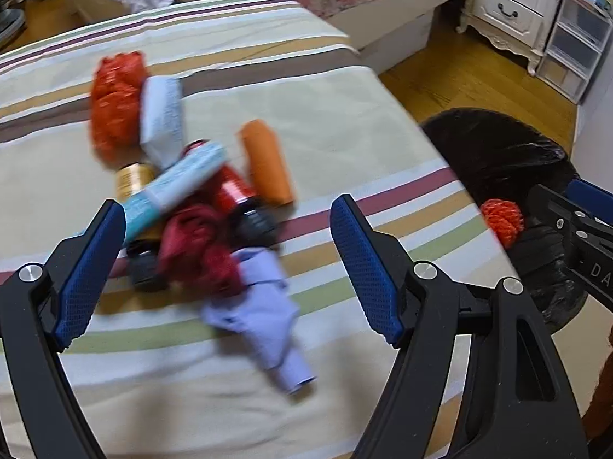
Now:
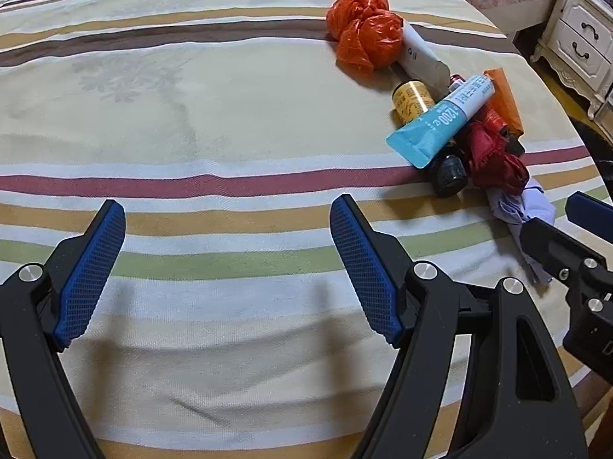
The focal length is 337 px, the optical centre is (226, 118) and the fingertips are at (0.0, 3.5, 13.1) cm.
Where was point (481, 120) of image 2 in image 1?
[204, 202]
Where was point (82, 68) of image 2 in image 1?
out of view
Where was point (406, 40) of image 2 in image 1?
[149, 111]
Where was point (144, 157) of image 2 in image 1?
out of view
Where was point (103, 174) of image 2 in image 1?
out of view
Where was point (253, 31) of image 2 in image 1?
[40, 122]
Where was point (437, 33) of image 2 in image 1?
[233, 73]
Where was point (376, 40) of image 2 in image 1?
[107, 121]
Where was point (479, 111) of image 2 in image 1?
[196, 193]
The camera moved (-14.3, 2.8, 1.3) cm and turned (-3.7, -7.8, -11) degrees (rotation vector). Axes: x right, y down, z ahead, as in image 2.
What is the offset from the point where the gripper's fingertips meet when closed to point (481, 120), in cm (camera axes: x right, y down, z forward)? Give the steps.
In image 1: (204, 202)
Lens distortion: too large to triangulate
Depth by eye: about 15.9 cm
Right of the camera: about 15.2 cm
Down from the camera: about 0.1 cm
Offset = (right, down, depth) - fingertips = (15.2, 0.1, 15.9) - (0.0, 3.5, 13.1) = (15.2, -3.4, 2.8) cm
If I closed now, would that point be between the fingertips? no
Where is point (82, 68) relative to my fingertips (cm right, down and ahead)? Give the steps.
In image 1: out of view, so can't triangulate
Depth by eye: about 23.7 cm
Right of the camera: about -11.0 cm
Down from the camera: about -3.9 cm
Offset = (right, down, depth) - fingertips = (-11.0, -3.9, 23.7) - (0.0, 3.5, 13.1) = (-11.0, -7.4, 10.6) cm
If I closed now, would that point be between the fingertips? no
